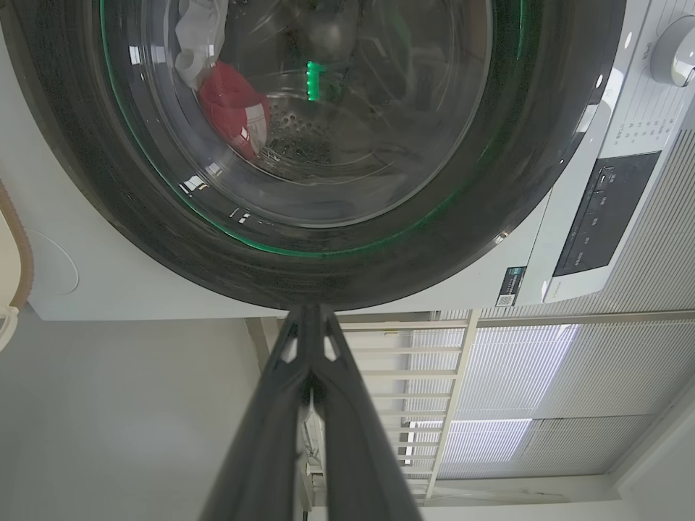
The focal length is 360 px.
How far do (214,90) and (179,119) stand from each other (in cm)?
5.5

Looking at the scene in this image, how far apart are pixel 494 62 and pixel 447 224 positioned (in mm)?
149

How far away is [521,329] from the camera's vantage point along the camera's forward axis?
192.3 cm

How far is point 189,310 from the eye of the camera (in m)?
0.44

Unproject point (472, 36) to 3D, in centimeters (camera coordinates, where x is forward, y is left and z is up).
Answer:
(32.8, -11.2, 20.2)

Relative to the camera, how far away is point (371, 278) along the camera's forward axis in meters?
0.40

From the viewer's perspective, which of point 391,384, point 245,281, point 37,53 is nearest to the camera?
point 37,53

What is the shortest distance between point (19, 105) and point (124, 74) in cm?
14.3

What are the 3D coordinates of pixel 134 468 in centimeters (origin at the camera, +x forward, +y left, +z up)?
(75.6, 50.1, -49.2)

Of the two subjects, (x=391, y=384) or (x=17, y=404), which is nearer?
(x=17, y=404)

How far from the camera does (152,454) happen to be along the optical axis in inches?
32.88

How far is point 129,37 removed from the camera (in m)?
0.29

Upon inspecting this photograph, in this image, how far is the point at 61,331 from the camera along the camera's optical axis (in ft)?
1.77

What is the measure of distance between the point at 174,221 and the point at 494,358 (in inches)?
81.59

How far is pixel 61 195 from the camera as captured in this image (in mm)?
373

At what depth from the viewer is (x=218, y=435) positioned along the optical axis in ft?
4.18

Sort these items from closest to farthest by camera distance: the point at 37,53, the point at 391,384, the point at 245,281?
1. the point at 37,53
2. the point at 245,281
3. the point at 391,384

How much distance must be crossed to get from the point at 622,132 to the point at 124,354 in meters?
0.91

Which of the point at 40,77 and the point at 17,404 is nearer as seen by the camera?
the point at 40,77

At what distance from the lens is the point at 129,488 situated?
0.73 m

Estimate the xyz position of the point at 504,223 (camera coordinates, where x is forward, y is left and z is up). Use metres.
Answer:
(0.356, -0.154, 0.035)

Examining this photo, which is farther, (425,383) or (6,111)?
(425,383)

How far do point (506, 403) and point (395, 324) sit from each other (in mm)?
1166
